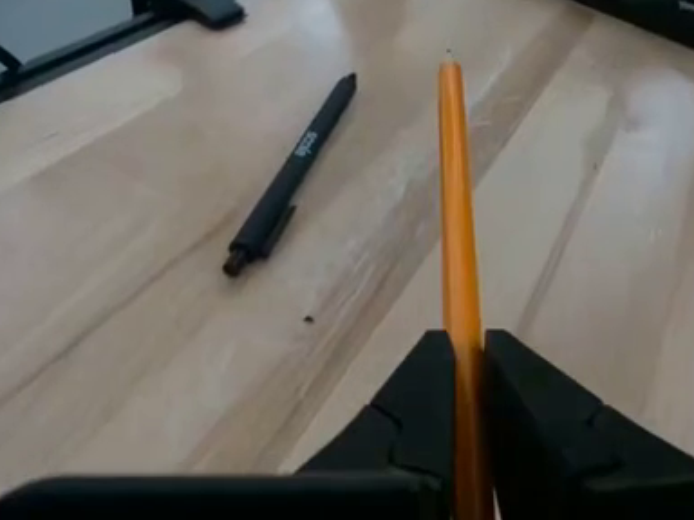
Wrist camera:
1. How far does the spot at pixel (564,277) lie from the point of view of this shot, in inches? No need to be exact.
9 in.
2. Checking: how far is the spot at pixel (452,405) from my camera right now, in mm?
75 mm.
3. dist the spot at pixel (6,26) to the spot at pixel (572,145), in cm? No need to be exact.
29 cm.
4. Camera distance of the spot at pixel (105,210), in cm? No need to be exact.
22 cm.
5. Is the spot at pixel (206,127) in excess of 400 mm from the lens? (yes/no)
No.
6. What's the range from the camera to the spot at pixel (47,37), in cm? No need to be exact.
30 cm.
